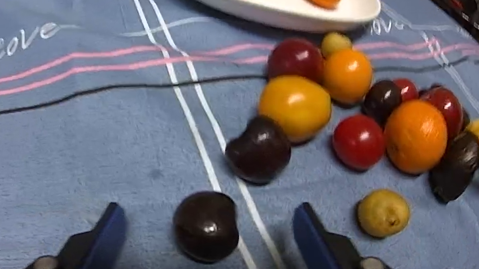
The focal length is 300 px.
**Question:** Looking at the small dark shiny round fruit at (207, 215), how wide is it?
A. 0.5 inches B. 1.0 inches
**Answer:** B

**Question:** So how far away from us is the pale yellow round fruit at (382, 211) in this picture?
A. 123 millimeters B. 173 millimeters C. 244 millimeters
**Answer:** A

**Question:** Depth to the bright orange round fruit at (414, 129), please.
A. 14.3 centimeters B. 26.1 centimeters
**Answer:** A

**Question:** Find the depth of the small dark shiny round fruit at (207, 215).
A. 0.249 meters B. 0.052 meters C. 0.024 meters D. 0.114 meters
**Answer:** D

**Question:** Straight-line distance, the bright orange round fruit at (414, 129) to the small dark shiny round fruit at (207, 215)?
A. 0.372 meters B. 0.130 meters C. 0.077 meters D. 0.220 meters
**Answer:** B

